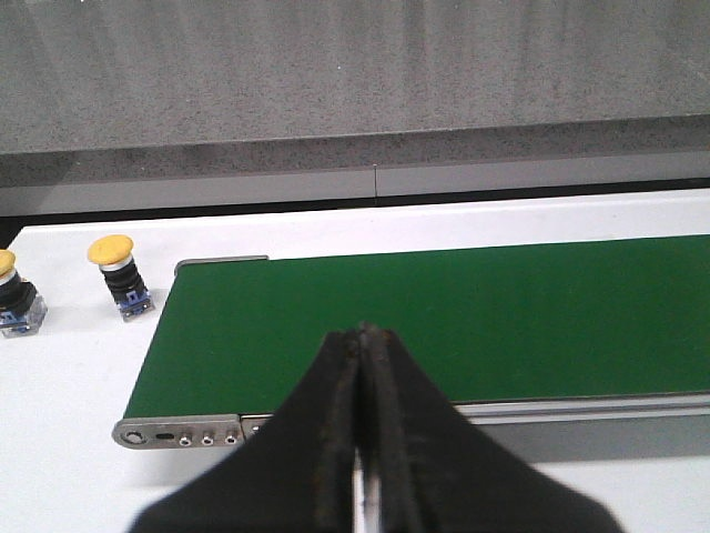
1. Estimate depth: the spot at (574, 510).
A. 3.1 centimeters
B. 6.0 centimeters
B. 6.0 centimeters
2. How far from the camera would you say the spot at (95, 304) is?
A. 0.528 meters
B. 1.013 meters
A. 0.528 meters
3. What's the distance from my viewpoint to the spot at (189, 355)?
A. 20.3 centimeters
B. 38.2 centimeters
B. 38.2 centimeters
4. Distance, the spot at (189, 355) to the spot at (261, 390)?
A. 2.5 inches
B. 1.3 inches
A. 2.5 inches
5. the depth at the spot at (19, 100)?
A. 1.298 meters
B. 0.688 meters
B. 0.688 meters
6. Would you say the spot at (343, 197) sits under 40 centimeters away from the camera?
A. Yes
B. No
B. No
